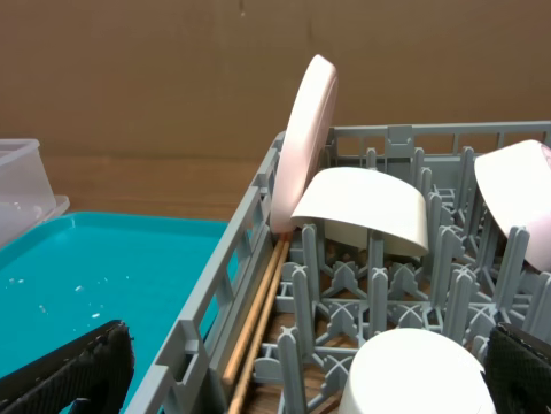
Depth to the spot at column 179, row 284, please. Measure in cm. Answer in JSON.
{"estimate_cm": 38.9}

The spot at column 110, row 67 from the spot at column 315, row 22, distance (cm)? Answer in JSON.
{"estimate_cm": 37.0}

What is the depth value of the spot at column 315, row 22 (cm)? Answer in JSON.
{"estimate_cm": 52.8}

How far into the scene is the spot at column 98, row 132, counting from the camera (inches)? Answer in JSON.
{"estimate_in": 29.6}

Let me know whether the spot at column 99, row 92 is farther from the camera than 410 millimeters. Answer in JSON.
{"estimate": true}

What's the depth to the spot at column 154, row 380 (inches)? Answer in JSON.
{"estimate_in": 7.0}

